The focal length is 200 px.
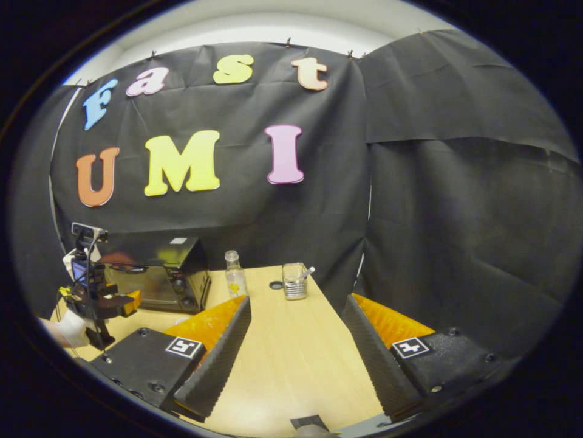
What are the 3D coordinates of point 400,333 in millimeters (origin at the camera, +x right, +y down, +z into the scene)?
(61, 71, 77)

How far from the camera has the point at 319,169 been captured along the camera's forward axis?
89.0 cm

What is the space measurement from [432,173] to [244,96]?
89.7 cm

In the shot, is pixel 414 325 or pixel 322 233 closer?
pixel 414 325

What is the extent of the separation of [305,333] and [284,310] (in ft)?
0.396

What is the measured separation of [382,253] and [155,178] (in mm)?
1166

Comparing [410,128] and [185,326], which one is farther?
[410,128]

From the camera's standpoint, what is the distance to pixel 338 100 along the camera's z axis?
816mm

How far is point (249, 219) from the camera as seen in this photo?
0.851 meters

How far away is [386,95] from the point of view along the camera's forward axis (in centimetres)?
66.4

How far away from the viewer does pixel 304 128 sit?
2.666 feet

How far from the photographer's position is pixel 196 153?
73.6 centimetres

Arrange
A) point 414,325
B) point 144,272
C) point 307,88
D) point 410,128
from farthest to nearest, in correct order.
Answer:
point 307,88, point 410,128, point 144,272, point 414,325

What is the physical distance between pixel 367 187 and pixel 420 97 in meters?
0.597

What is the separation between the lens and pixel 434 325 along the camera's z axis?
529mm

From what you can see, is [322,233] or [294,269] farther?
[322,233]

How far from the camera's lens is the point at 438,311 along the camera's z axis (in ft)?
1.742

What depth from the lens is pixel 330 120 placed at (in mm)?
841

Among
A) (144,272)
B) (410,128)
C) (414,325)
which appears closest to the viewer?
(414,325)

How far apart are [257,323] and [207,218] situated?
549 mm

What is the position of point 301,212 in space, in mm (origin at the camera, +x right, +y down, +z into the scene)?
(47, -37, 909)

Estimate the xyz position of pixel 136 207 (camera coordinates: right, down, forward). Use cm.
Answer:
(-72.0, -6.9, 69.0)

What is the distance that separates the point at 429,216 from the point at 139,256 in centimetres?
102.6
